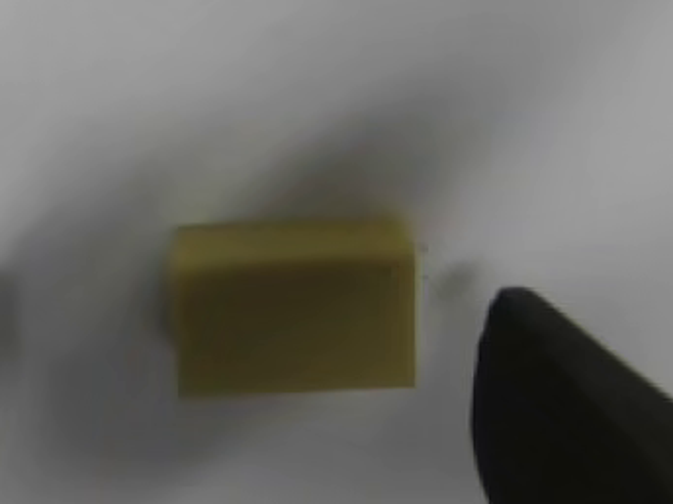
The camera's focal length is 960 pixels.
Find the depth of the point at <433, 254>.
about 0.136 m

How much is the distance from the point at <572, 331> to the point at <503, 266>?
about 0.028 m

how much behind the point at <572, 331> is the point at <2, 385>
about 0.028 m

